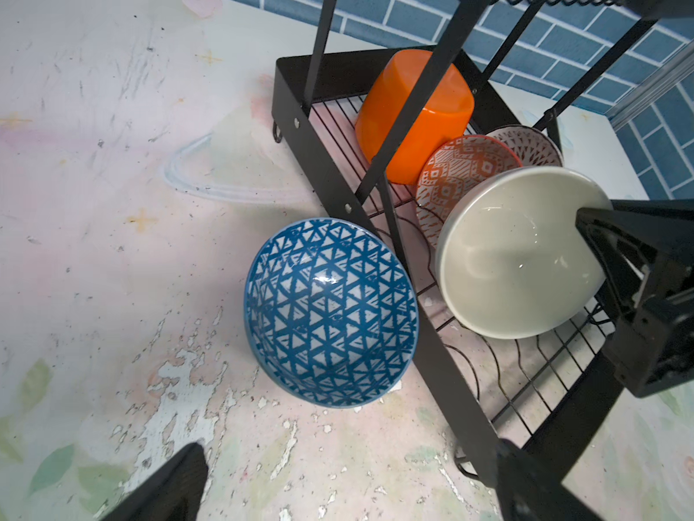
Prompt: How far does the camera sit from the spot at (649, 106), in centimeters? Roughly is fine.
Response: 63cm.

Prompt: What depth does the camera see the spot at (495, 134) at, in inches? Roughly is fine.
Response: 12in.

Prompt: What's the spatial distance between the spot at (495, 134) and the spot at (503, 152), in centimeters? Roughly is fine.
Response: 5cm.

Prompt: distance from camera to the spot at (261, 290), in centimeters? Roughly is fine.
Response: 19cm.

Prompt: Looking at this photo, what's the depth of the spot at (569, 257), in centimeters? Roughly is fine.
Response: 20cm.

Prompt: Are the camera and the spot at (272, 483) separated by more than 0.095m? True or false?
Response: True.

